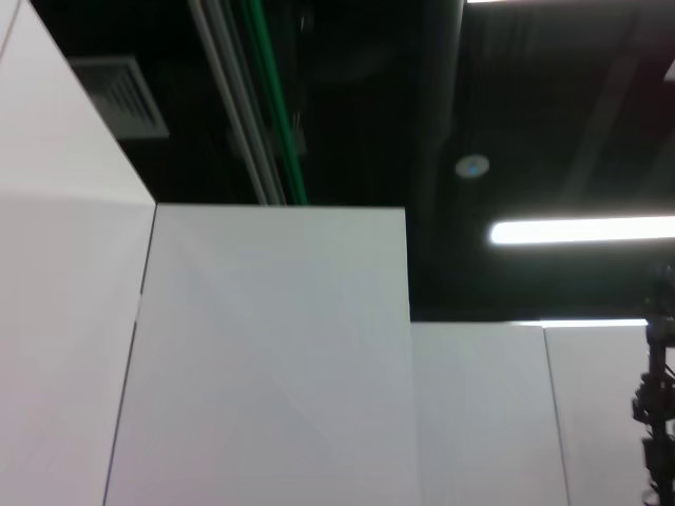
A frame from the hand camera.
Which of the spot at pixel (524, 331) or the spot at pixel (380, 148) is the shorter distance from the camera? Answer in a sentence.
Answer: From the camera's viewpoint, the closer of the spot at pixel (524, 331) and the spot at pixel (380, 148) is the spot at pixel (524, 331).
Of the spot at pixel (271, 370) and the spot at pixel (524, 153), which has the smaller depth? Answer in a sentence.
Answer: When the spot at pixel (271, 370) and the spot at pixel (524, 153) are compared by distance to the camera, the closer is the spot at pixel (271, 370).
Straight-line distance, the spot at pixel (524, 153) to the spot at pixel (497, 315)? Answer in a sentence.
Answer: As the crow flies, the spot at pixel (524, 153) to the spot at pixel (497, 315) is 5.8 feet.
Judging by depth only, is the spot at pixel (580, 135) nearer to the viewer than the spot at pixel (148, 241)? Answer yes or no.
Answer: No
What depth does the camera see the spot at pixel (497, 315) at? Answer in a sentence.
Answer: Seen from the camera, the spot at pixel (497, 315) lies at a depth of 17.1 feet.
